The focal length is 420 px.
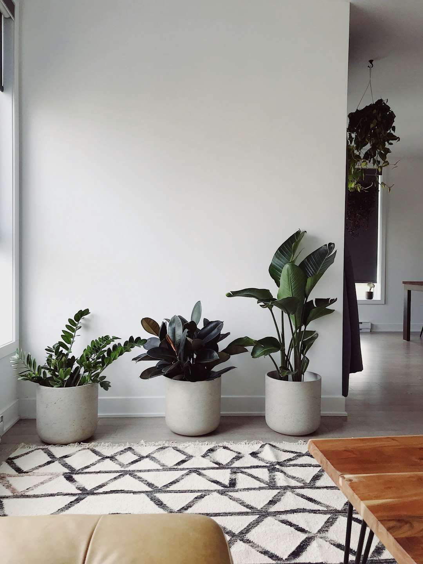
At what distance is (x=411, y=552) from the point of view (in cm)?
74

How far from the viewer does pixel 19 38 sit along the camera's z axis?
266cm

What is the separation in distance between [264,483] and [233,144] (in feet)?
6.58

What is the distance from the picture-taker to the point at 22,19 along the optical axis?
2.66 m

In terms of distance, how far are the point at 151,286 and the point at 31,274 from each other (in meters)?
0.77

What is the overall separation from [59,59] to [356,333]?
2.67m

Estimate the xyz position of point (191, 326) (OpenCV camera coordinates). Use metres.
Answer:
(-0.11, 0.25, 2.39)

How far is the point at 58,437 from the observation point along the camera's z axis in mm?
2289

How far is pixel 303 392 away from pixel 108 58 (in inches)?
95.0

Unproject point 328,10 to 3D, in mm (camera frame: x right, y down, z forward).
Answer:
(758, -1766, 2740)

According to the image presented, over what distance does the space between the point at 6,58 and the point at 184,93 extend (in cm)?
112

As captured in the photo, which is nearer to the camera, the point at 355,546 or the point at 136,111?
the point at 355,546

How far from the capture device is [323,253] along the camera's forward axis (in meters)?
2.48

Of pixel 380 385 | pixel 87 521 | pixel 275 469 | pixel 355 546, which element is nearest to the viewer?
pixel 87 521

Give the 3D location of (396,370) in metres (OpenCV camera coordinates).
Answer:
(1.82, 0.87, 4.14)

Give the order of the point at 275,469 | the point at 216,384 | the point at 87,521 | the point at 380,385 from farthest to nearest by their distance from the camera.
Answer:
the point at 380,385, the point at 216,384, the point at 275,469, the point at 87,521

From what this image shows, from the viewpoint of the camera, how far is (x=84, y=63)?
270 cm

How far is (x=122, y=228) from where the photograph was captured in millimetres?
2752

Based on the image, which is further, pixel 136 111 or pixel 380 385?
pixel 380 385

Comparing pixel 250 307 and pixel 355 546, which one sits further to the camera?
pixel 250 307

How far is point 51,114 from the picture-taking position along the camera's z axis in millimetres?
2705

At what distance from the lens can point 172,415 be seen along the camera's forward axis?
8.00 ft

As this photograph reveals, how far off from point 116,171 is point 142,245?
20.0 inches
